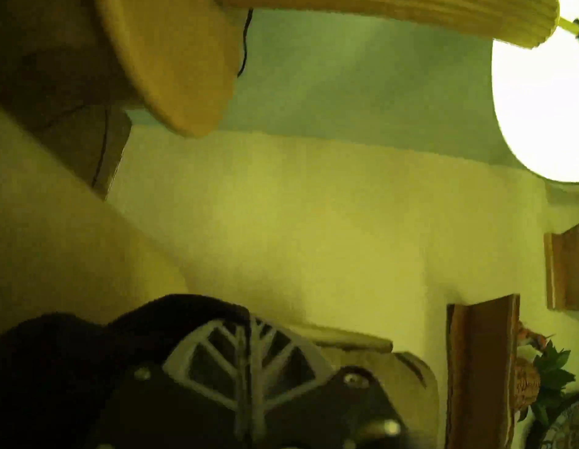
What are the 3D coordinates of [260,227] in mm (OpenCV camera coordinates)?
(-97, 10, 1063)

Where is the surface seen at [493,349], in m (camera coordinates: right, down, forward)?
(0.582, 0.344, 0.797)

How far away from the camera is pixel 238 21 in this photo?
43.8 cm

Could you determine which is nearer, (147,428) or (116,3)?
(147,428)

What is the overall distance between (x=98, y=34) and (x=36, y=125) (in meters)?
0.748

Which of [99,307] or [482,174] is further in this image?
[482,174]

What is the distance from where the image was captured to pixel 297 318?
0.960 m

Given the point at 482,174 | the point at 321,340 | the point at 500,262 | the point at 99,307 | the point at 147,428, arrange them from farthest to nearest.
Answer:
the point at 482,174 → the point at 500,262 → the point at 321,340 → the point at 99,307 → the point at 147,428

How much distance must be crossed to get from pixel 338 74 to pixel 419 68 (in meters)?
0.235

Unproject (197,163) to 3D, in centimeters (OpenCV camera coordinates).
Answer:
(-36.3, -24.9, 116.3)

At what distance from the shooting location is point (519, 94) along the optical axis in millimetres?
485

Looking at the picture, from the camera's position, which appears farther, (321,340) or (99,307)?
(321,340)

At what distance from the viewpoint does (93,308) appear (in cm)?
15.9

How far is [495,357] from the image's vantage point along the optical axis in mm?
777

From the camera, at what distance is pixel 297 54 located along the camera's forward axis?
85.9cm

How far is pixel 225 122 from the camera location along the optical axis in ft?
3.863

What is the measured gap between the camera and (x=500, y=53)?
515 millimetres

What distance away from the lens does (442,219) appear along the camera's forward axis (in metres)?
1.113

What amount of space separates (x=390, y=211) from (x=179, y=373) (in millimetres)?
1113

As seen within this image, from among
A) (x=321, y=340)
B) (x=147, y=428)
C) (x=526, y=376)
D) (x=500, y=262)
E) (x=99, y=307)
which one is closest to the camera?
(x=147, y=428)

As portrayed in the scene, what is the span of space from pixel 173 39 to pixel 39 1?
0.398 ft

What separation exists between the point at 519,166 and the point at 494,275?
49.3 centimetres

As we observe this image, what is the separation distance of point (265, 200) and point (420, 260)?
1.918 feet
